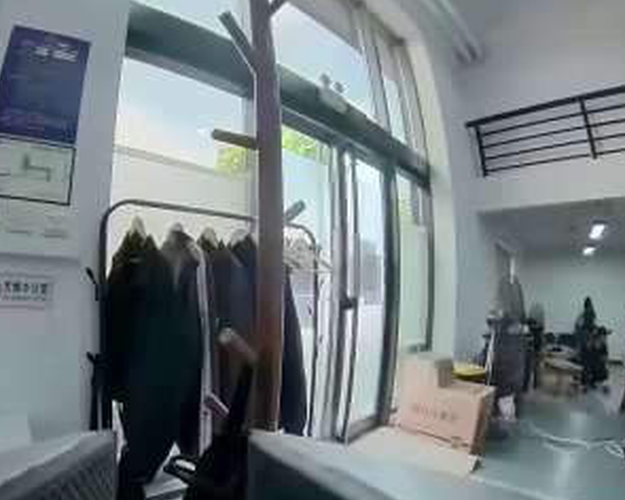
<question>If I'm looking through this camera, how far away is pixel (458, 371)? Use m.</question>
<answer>3.11</answer>
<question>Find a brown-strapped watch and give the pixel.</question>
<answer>Not visible</answer>
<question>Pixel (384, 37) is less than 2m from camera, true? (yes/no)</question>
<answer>No</answer>
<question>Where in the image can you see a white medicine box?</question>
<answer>Not in frame</answer>
